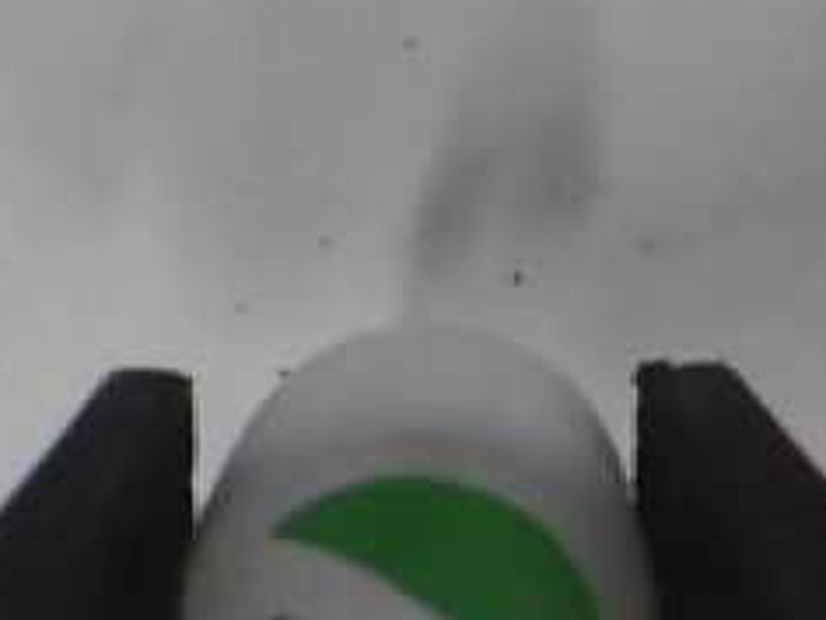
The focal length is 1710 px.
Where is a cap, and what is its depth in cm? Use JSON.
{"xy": [421, 590], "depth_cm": 10.1}
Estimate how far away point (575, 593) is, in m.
0.10
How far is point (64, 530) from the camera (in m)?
0.09
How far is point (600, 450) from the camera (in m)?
0.11
